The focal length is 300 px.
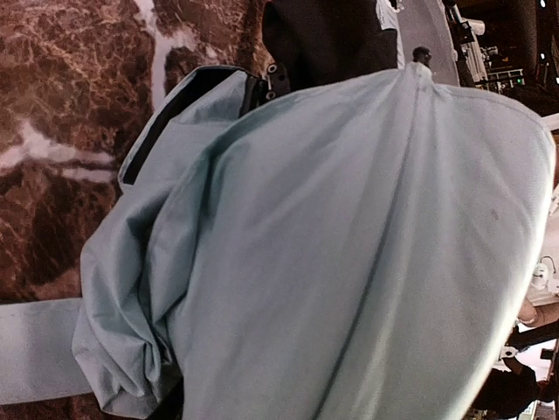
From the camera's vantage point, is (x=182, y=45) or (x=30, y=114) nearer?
(x=30, y=114)

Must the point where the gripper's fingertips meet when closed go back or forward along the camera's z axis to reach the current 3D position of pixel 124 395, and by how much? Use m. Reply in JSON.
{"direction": "back", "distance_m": 0.028}

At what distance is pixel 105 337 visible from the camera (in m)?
0.062

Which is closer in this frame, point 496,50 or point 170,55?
point 170,55

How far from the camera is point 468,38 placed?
2507 mm

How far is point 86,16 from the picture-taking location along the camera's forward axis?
0.068 m

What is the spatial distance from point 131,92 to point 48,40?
3.3 centimetres

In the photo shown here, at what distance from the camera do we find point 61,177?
0.067m

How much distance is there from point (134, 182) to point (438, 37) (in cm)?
56.4

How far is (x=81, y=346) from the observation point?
6.4cm

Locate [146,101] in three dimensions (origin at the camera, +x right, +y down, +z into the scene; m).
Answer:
(-0.040, -0.034, 0.085)

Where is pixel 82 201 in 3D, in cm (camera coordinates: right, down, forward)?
(-5.3, -0.3, 7.2)

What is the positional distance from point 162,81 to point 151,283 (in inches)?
2.52

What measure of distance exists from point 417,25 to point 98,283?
42.9 centimetres

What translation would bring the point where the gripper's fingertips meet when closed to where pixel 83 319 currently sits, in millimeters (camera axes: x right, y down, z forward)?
(-53, -25, -26)

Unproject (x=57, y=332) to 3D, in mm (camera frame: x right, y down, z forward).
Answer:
(-60, 34, 64)

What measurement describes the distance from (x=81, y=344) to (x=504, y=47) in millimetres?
4719

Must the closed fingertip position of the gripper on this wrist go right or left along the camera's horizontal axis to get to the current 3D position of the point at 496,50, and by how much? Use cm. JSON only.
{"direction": "right", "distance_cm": 302.9}

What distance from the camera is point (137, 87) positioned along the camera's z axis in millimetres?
83

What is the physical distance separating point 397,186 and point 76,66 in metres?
0.094

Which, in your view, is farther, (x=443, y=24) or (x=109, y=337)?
(x=443, y=24)

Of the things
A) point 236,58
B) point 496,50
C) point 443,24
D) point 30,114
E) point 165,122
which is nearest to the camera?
point 30,114

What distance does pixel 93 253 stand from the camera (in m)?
0.069

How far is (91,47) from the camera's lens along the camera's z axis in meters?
0.070

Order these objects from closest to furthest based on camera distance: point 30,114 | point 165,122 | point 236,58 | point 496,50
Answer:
point 30,114
point 165,122
point 236,58
point 496,50

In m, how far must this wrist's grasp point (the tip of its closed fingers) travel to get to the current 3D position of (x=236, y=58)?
0.118

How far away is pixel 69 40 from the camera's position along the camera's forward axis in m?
0.065
